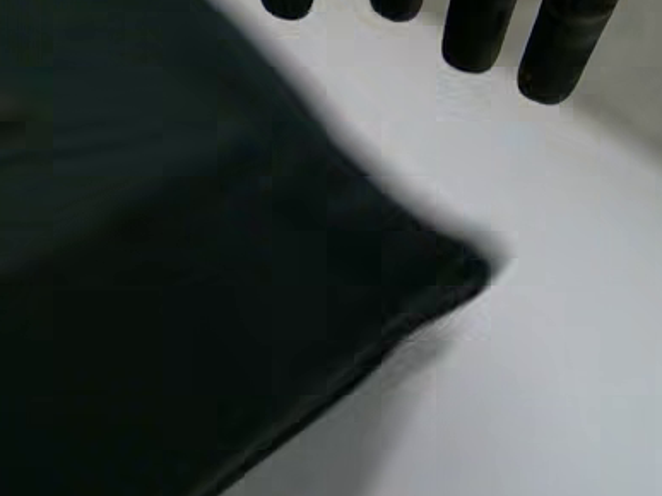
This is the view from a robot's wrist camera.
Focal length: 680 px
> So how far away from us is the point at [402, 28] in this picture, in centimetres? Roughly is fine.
58 centimetres
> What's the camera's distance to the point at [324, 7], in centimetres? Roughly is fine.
55 centimetres
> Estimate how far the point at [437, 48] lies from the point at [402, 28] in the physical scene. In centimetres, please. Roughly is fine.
3 centimetres
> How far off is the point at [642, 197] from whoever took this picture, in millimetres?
533 millimetres
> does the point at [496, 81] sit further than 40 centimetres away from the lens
Yes
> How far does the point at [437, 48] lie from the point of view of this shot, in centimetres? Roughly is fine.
58 centimetres
